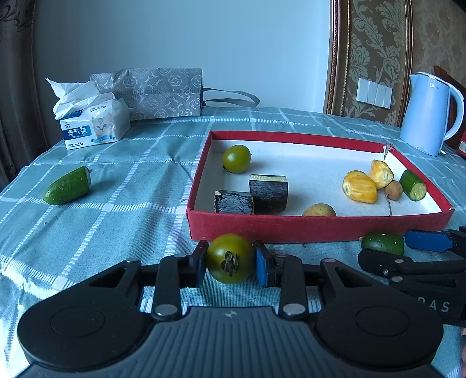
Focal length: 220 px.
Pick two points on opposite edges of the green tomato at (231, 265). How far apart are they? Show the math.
True span ≈ 3.2 cm
Edges: (231, 233), (231, 283)
Span in pixels = 283 - 233 = 50 px
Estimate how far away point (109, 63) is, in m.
0.634
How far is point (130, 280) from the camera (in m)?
0.074
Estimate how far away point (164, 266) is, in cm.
8.9
